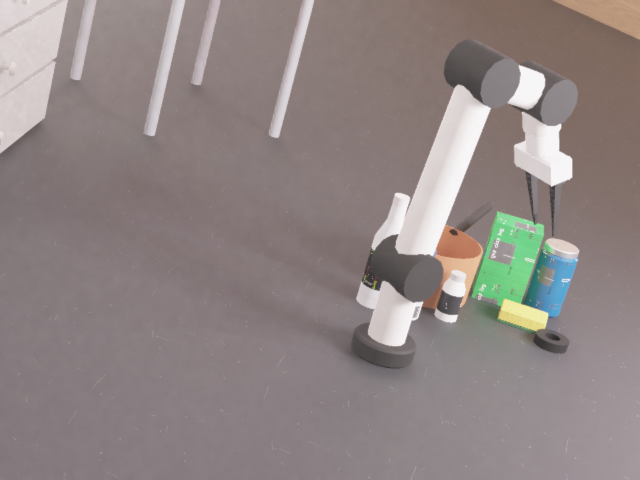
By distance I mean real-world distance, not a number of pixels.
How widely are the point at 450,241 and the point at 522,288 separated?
0.18m

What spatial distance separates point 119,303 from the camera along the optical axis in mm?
2562

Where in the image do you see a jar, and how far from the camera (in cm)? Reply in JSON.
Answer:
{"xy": [552, 276], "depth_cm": 298.7}

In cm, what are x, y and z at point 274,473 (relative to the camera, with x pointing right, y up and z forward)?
(-6.8, -35.0, 215.8)

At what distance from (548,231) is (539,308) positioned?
1.920 feet

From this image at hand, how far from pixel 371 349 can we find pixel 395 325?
6.1cm

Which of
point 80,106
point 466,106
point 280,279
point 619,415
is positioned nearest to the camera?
point 466,106

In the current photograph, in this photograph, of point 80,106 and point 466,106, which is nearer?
point 466,106

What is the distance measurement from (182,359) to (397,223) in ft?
1.88

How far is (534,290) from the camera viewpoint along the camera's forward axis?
3.02m

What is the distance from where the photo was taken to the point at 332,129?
390.4 cm

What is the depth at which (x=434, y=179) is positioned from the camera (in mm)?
2507

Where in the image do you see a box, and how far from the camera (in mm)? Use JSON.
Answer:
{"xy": [507, 260], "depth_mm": 2985}

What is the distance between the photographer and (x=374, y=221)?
3.31 metres

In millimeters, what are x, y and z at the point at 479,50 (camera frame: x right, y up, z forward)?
(272, 323, 2458)

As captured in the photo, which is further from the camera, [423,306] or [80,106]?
[80,106]

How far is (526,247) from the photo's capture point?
9.743 ft

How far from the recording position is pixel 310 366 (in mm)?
2525

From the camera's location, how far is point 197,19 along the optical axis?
4.66m
